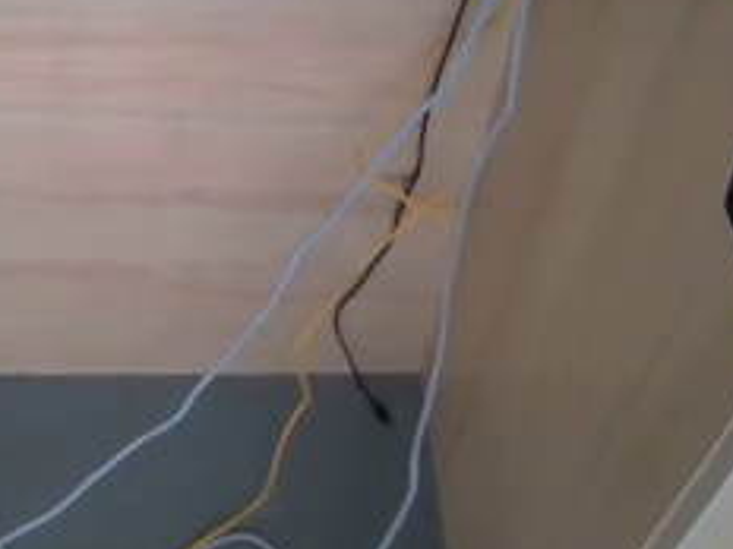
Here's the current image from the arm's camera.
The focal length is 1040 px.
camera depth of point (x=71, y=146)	105 centimetres
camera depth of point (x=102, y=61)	98 centimetres
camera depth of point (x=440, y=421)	129 centimetres
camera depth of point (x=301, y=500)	127 centimetres
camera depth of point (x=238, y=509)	126 centimetres
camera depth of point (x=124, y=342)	130 centimetres
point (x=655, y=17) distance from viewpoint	70 centimetres
